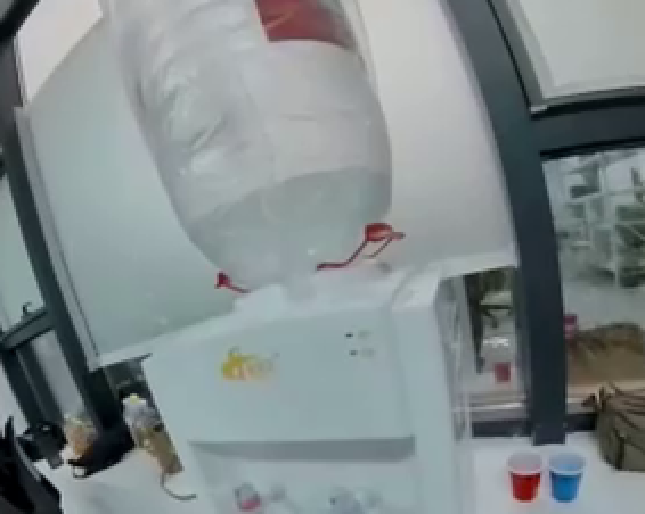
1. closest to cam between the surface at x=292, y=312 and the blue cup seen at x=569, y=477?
The surface at x=292, y=312
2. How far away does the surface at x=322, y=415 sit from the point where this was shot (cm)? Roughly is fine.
26 cm
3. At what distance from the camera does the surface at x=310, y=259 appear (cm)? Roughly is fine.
32 cm
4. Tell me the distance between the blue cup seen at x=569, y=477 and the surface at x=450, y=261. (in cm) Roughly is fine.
51 cm
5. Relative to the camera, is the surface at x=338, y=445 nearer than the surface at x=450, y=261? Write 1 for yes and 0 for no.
1
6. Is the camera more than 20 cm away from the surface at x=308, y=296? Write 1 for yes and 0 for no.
1
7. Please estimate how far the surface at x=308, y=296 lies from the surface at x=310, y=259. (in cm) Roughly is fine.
4 cm
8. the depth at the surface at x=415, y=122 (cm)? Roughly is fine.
81 cm
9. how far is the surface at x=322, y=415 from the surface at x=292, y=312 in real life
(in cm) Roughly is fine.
8 cm
